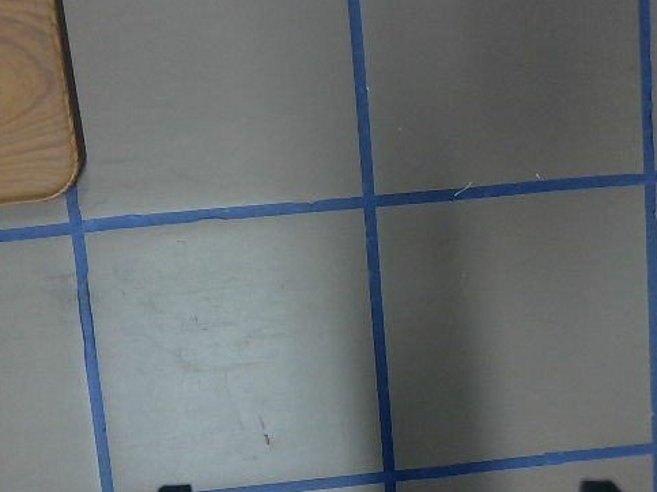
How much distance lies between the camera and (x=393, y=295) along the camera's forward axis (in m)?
0.531

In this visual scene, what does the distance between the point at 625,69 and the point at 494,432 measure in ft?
1.075

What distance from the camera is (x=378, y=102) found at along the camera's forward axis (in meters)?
0.522

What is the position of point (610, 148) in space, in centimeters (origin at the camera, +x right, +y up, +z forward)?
(23.8, 8.2, 53.2)

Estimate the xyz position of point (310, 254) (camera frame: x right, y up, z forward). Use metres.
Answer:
(-0.015, -0.007, 0.526)

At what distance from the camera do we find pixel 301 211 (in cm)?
52.4

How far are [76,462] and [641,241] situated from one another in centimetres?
51.7

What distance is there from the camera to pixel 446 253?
0.531 meters

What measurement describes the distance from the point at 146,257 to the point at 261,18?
216mm

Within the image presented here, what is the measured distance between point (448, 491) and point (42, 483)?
347 mm

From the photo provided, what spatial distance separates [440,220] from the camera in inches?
20.84

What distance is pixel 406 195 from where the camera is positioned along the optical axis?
52.7 centimetres

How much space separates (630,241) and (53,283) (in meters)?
0.486

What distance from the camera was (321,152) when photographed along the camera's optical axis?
522 mm

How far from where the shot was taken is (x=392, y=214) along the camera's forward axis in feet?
1.730

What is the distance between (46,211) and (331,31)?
0.897 ft

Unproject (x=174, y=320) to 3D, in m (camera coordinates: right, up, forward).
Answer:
(-0.128, -0.062, 0.525)

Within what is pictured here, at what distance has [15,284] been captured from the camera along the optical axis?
518 mm
